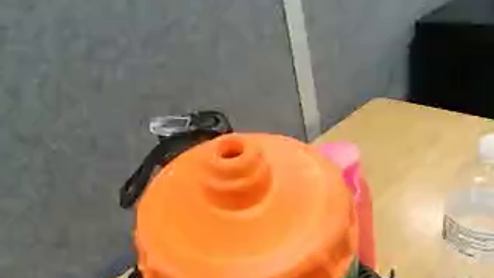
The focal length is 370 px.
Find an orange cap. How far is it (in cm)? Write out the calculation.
Location: (246, 227)
Opposite edges: (135, 232), (355, 232)
Apparent size = 355 - 135 = 220 px
Real size ≈ 6.1 cm
Distance = focal length × real size / apparent size = 370 × 6.1 / 220 = 10.3 cm
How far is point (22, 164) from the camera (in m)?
0.44
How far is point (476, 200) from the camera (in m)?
0.30
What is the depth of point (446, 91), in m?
0.89
